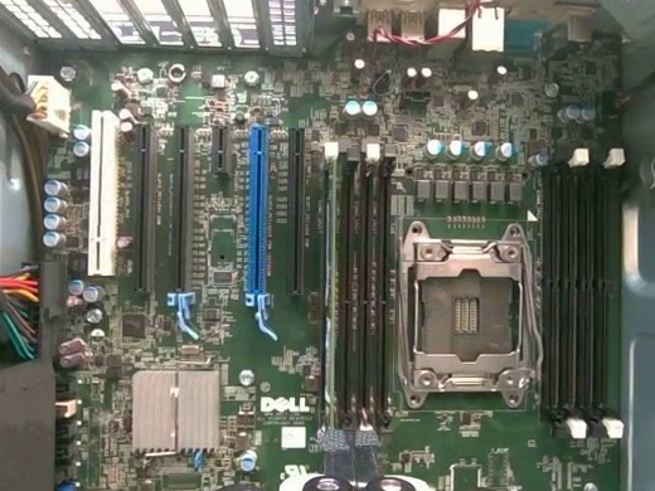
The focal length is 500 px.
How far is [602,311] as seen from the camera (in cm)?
28.2

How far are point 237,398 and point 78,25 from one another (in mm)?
211

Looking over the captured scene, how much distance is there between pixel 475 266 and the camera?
27.5cm

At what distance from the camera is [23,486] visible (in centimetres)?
21.4

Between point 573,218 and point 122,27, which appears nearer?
point 122,27

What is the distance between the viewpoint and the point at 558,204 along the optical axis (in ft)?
0.942

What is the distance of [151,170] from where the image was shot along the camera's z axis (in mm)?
269

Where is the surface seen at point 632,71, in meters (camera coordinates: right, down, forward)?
(0.174, -0.099, 0.284)

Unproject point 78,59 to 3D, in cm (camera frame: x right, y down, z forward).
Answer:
(-13.9, -10.3, 27.6)

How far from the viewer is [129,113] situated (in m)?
0.265

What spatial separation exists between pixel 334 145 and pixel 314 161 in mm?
21

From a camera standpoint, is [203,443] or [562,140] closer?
[203,443]

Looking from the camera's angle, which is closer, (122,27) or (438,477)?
(122,27)

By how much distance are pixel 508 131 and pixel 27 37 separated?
26.8 cm

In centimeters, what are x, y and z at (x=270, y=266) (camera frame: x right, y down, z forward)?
(-3.2, 1.2, 27.6)

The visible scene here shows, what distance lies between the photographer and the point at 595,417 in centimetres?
26.8

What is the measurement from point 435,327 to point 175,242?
151mm

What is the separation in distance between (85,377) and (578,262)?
28.6 centimetres

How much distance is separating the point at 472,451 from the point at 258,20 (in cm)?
25.7

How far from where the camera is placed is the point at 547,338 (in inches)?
10.99

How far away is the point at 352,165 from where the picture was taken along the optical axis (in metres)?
0.267
